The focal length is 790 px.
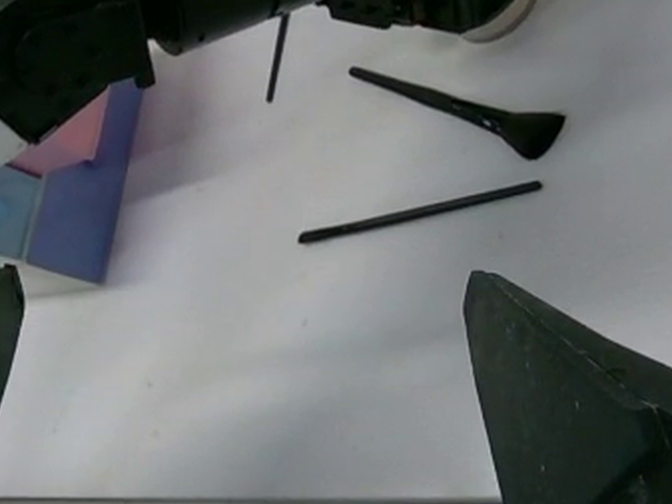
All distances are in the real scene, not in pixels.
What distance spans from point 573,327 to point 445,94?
1.297 feet

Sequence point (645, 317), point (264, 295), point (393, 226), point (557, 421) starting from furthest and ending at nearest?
point (264, 295)
point (393, 226)
point (645, 317)
point (557, 421)

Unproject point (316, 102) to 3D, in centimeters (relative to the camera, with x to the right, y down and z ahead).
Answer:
(-1.5, -11.2, 57.7)

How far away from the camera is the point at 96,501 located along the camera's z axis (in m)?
0.621

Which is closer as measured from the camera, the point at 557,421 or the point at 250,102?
the point at 557,421

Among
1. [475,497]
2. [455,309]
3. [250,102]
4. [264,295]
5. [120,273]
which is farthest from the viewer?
[120,273]

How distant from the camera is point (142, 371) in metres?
0.623

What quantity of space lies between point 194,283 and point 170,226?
6.9 cm

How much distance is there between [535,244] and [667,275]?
0.070 m

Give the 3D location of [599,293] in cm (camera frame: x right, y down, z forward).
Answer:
(12.9, 2.0, 39.9)

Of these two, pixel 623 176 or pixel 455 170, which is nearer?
pixel 623 176

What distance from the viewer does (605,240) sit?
1.329ft

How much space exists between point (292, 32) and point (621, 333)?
36.0 cm

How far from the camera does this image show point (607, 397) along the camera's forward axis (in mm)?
92

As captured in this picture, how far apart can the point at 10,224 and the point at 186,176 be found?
15.1 centimetres

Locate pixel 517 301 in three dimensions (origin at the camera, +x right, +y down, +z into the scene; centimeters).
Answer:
(2.8, 0.8, 12.7)

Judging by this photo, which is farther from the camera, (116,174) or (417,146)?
(116,174)

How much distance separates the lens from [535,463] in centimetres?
11.6

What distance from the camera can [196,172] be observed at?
0.652 meters

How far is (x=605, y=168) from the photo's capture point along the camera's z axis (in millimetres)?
415

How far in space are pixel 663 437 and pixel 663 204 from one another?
13.27 inches

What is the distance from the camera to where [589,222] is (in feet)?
1.356

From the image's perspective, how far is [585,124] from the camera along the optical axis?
0.428m
